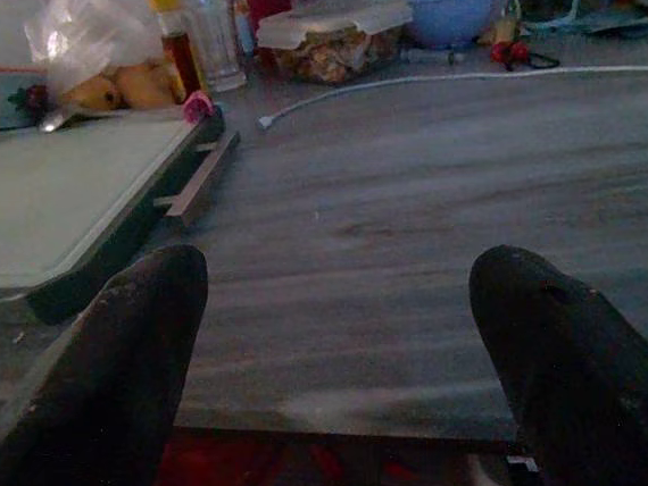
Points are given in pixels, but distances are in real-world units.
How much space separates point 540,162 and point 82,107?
0.415 meters

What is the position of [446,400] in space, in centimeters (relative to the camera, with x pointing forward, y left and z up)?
(15.9, -4.2, -5.4)

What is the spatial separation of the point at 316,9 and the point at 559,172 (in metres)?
0.346

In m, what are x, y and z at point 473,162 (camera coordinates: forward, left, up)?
(0.301, -0.096, 0.052)

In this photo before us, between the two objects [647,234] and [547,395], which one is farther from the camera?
[647,234]

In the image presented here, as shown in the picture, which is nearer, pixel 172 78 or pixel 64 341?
pixel 64 341

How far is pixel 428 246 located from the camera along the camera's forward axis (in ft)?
0.763

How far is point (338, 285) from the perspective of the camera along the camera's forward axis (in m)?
0.217

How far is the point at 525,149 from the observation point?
1.009 ft

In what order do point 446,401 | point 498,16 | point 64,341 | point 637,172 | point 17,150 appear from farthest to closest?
1. point 498,16
2. point 17,150
3. point 637,172
4. point 446,401
5. point 64,341

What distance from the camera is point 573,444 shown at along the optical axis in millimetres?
65

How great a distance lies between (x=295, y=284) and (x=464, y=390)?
0.305ft

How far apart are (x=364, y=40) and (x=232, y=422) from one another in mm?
412

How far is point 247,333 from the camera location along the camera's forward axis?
199 millimetres

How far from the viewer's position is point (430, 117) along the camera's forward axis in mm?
380

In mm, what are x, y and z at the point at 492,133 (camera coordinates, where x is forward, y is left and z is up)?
(336, -122, 79)

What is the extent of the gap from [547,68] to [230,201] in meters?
0.335

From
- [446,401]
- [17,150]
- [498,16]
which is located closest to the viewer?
[446,401]

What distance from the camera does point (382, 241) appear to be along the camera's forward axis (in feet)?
0.794

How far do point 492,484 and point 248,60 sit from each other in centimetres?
67.3

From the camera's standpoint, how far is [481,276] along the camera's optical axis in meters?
0.097

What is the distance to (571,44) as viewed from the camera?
0.491 metres

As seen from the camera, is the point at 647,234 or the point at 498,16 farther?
the point at 498,16
